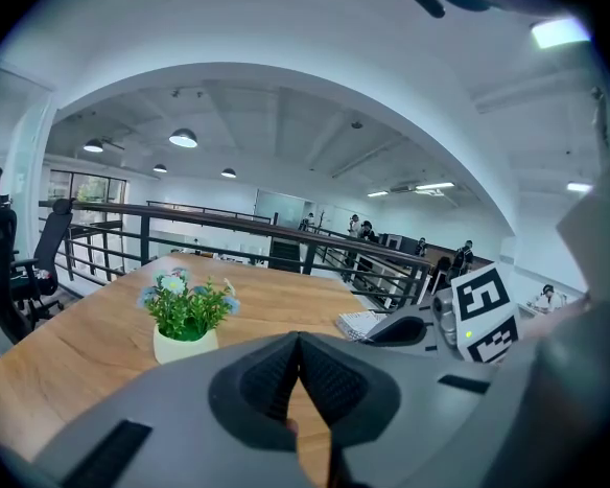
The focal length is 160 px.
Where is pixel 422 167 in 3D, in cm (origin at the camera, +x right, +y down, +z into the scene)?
(312.0, -203.6, 346.9)

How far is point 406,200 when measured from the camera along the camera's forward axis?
491.6 centimetres

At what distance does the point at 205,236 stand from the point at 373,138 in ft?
18.910

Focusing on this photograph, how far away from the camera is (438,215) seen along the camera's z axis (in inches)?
151.93

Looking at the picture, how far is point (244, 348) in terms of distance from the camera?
0.073 metres

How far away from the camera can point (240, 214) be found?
17.648 ft

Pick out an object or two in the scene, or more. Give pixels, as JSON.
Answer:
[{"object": "railing", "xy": [221, 217]}]

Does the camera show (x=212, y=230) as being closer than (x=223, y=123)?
No

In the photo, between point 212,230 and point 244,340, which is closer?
point 244,340

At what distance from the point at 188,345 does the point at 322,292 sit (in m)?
0.585

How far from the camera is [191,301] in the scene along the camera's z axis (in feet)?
0.737

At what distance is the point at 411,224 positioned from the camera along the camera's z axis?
4.677 meters

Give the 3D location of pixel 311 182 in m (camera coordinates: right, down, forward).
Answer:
(0.258, -2.220, 5.481)

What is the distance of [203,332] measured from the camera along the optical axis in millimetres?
225

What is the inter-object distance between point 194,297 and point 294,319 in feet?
1.026

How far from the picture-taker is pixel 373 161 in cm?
406.5

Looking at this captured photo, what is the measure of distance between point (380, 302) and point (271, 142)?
4967mm

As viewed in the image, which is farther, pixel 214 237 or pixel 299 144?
pixel 214 237
